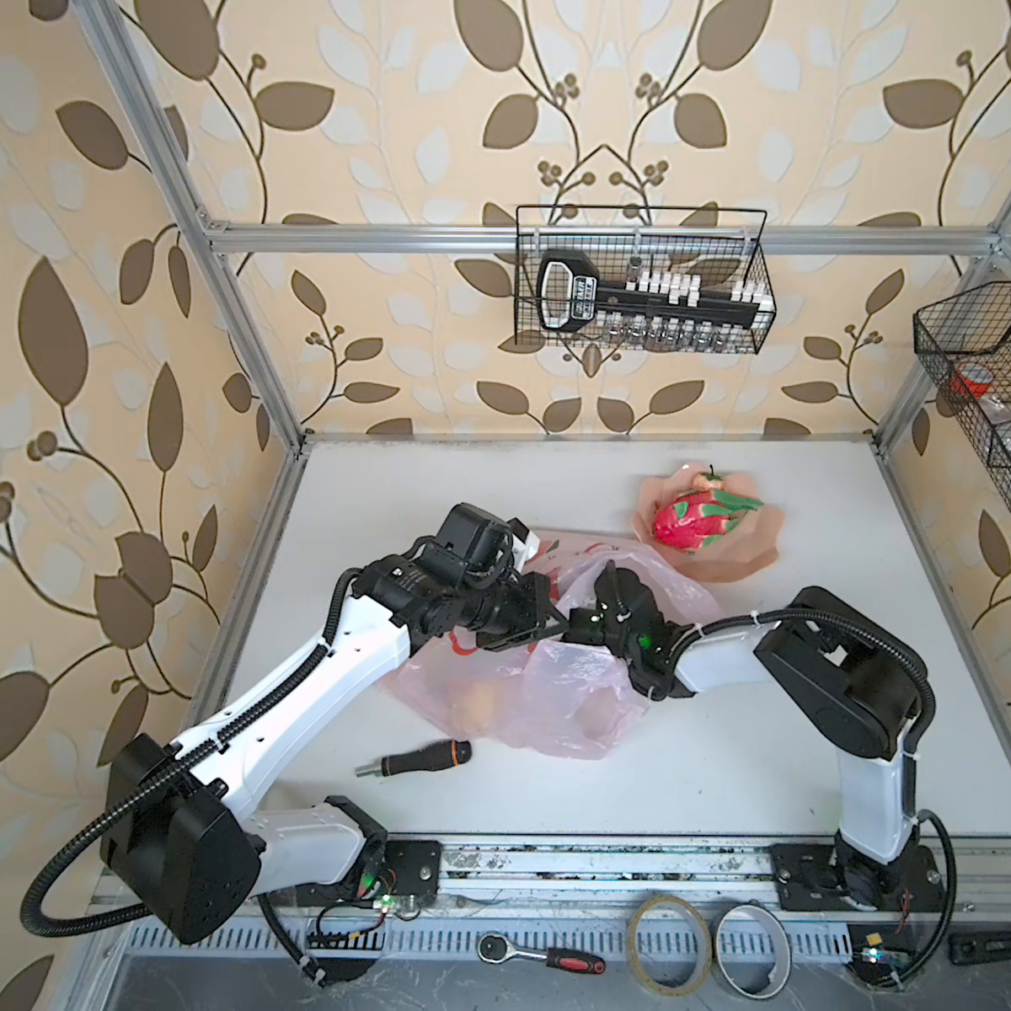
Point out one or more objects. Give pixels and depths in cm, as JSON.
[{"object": "black socket set holder", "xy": [574, 294], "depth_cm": 85.6}, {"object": "clear tape roll", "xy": [703, 924], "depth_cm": 68.4}, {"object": "red-handled ratchet wrench", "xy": [493, 948], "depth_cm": 69.5}, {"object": "grey tape roll", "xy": [785, 948], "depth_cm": 71.0}, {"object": "black orange screwdriver", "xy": [452, 753], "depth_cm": 81.9}]
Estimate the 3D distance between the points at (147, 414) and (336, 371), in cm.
37.0
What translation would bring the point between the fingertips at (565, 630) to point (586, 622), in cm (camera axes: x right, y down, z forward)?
2.9, 0.0, 5.1
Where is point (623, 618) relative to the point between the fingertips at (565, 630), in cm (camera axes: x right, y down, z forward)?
6.6, -2.1, -3.6
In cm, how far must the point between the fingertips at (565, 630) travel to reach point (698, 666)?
16.4
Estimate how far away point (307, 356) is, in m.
1.118
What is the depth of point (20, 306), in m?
0.640
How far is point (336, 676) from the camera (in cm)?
48.1
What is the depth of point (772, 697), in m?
0.549
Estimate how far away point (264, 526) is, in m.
1.160
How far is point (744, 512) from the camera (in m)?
1.038
